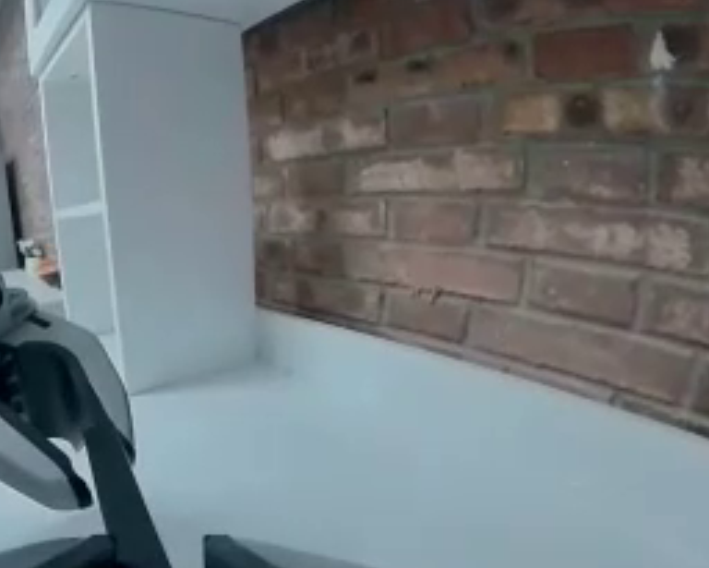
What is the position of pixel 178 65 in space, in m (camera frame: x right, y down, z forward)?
(-0.206, -0.299, 0.495)

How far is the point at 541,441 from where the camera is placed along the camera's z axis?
1.366 ft

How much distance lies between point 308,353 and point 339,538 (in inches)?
12.49

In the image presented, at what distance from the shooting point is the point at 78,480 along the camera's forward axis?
13.3 centimetres

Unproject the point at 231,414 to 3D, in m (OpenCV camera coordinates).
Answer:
(-0.140, 0.157, 0.475)

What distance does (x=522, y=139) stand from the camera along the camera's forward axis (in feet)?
1.596

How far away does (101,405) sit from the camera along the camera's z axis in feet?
0.563

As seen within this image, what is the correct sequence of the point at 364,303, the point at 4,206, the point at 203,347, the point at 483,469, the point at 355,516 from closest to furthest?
the point at 355,516, the point at 483,469, the point at 203,347, the point at 364,303, the point at 4,206

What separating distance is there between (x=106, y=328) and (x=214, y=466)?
0.482m

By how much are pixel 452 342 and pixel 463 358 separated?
0.025m

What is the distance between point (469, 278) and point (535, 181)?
134 millimetres

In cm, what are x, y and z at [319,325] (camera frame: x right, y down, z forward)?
(-4.6, 5.6, 58.6)

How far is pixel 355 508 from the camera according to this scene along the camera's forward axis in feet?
1.122

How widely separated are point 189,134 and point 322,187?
22.0cm

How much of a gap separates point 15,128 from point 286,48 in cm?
233.5

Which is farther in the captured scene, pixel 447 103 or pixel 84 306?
pixel 84 306

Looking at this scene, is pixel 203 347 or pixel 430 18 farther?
pixel 203 347

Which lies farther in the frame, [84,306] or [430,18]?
[84,306]

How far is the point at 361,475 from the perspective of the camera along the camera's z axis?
1.281 ft

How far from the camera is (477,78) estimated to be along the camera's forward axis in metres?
0.500

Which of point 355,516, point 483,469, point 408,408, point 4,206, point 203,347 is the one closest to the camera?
point 355,516

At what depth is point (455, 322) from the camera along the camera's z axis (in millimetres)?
563

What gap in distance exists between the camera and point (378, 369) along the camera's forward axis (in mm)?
530
